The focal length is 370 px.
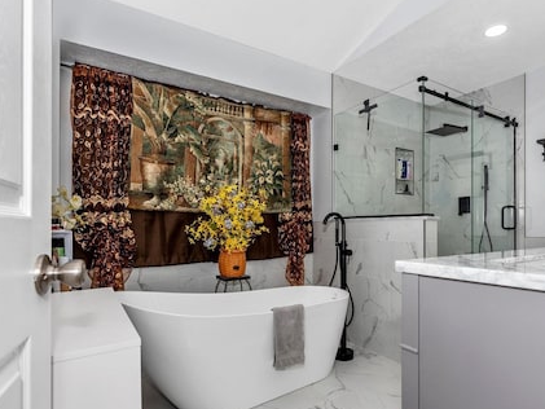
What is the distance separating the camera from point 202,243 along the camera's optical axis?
3.09m

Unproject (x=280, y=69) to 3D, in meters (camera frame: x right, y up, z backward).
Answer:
(0.08, 1.11, -3.17)

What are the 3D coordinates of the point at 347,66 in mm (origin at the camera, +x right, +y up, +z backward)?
(670, 1198, -3292)

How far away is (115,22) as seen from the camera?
2522 millimetres

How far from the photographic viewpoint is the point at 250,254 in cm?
332

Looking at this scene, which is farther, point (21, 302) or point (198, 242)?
point (198, 242)

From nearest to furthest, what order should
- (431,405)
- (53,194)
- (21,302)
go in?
(21,302)
(431,405)
(53,194)

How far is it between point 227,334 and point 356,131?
7.19ft

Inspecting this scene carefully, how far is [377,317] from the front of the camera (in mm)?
2931

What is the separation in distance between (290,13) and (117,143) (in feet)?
4.95

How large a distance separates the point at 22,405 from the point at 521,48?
3401 millimetres

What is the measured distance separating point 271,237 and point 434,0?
2181 mm

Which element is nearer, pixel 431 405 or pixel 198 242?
pixel 431 405

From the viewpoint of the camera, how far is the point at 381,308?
290cm

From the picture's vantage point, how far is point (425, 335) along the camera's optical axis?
0.98 m

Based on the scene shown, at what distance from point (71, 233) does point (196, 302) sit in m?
0.92

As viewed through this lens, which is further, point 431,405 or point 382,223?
point 382,223

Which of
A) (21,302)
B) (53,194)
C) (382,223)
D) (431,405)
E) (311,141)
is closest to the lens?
(21,302)

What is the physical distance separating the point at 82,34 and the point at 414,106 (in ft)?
7.93

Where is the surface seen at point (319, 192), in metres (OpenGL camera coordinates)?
(0.47, 0.12, -3.68)

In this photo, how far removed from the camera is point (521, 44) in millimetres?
2635

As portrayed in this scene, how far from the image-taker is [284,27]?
2.87 meters

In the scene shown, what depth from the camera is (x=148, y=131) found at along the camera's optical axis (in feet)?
9.31
